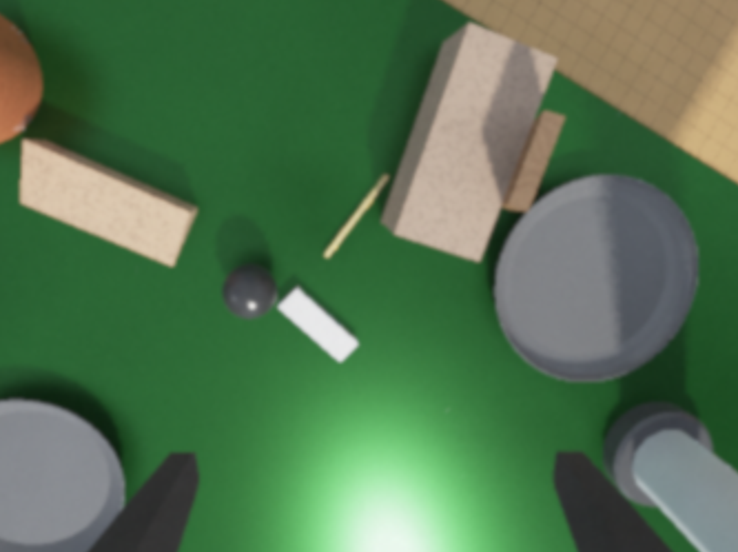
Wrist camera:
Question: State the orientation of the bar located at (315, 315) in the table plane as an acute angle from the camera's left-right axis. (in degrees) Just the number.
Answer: 45

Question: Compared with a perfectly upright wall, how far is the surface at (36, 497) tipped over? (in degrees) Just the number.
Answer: 90

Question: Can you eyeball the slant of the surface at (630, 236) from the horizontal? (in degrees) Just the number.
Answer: 0

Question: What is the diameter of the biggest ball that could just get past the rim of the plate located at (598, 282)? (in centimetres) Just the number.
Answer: 16.6

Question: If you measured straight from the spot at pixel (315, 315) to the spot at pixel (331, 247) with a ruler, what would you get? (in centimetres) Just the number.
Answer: 5.4

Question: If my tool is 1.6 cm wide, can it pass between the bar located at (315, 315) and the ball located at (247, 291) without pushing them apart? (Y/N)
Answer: N.

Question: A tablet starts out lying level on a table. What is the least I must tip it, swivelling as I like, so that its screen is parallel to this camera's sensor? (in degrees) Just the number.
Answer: 16

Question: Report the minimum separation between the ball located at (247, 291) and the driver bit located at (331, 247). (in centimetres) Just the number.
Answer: 4.2

